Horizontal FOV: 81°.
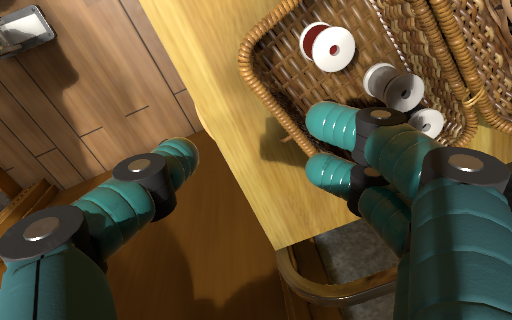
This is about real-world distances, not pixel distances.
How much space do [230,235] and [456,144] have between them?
41.8 cm

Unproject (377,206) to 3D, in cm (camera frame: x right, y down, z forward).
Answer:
(4.1, 1.6, 10.1)

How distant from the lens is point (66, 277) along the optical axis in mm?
64

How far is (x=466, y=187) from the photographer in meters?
0.063

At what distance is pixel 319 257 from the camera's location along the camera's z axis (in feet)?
1.205

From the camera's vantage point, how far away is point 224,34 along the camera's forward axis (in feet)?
0.753

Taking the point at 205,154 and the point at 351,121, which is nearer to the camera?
the point at 351,121

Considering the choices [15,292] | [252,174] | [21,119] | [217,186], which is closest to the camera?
[15,292]

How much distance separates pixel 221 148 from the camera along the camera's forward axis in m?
0.275

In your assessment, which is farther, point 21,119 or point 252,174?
point 21,119

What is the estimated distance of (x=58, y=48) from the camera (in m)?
0.943

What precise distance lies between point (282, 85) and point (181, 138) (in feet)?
0.483

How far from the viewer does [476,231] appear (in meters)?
0.053

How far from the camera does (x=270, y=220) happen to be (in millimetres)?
322

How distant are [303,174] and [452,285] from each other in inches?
9.94

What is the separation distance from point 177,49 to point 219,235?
0.420 metres

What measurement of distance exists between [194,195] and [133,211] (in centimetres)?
66.6

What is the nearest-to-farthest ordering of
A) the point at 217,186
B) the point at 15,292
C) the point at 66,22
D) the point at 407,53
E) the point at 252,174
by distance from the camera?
the point at 15,292 → the point at 407,53 → the point at 252,174 → the point at 217,186 → the point at 66,22

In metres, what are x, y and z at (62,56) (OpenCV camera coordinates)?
(-0.611, -0.327, 0.955)

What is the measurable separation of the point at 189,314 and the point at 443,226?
480mm

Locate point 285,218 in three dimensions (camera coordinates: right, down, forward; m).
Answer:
(0.031, 0.062, 0.322)

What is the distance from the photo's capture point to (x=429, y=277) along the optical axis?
5.0 centimetres

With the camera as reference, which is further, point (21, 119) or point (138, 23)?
point (21, 119)
